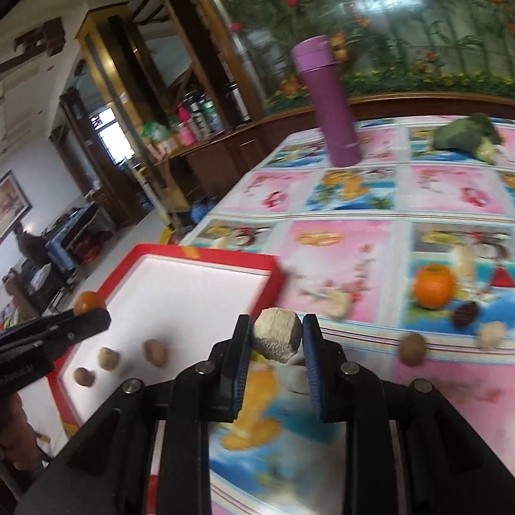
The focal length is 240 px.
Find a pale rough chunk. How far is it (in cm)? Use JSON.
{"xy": [277, 326], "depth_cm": 11.0}
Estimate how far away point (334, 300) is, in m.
0.187
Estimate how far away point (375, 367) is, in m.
0.147
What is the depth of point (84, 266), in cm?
309.4
